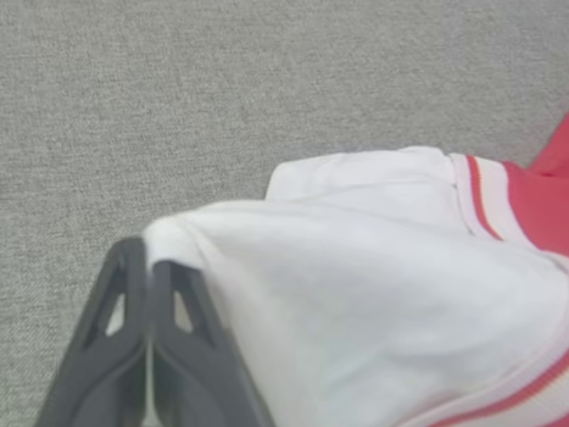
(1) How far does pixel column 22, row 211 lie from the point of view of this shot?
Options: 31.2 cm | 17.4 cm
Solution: 17.4 cm
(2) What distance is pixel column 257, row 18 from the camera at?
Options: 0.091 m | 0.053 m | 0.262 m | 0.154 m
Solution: 0.262 m
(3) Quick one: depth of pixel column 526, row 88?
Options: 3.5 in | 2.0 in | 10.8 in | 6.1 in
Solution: 10.8 in
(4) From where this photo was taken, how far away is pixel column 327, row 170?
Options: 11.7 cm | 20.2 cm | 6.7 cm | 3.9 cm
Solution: 20.2 cm
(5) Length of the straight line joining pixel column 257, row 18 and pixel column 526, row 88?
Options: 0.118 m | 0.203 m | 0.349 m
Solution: 0.118 m
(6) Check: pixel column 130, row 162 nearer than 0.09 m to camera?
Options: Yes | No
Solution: No
